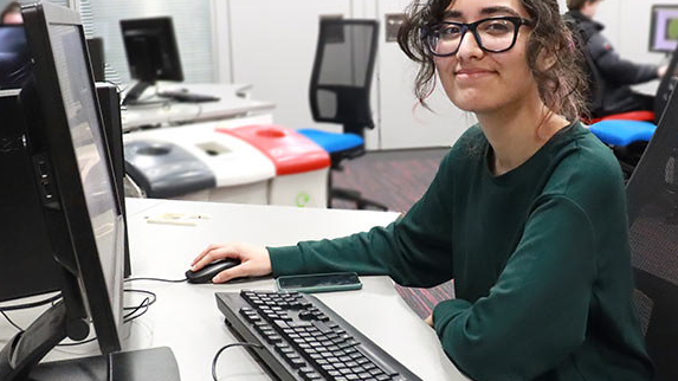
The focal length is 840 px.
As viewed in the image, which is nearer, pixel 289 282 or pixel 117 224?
pixel 117 224

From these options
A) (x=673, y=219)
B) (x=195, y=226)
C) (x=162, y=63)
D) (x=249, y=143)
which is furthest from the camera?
(x=162, y=63)

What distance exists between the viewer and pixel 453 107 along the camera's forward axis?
141cm

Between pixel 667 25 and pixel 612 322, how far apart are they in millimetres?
5534

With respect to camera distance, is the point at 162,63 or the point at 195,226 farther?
the point at 162,63

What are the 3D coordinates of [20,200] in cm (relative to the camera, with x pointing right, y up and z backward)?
(-52, -2, -139)

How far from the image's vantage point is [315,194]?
353 centimetres

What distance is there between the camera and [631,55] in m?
6.78

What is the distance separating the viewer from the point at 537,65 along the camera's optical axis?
50.5 inches

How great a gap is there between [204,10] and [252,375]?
17.6ft

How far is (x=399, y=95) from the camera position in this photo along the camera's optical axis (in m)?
6.46

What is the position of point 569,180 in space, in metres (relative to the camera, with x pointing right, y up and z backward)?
(0.33, 0.01, -1.18)

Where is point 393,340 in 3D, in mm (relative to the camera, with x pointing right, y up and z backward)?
(83, -228, -1282)

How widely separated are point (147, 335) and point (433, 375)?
47 centimetres

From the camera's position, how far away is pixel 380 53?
21.0ft

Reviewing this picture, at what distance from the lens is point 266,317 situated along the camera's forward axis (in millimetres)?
1287

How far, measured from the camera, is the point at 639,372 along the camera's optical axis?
1247 mm

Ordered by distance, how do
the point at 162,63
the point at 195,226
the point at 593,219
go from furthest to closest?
1. the point at 162,63
2. the point at 195,226
3. the point at 593,219

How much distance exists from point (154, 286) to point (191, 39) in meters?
4.90

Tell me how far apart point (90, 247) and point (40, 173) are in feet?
0.33

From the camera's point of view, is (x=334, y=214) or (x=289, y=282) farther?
(x=334, y=214)

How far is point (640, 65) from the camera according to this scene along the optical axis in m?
5.28

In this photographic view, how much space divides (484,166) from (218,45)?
508 centimetres
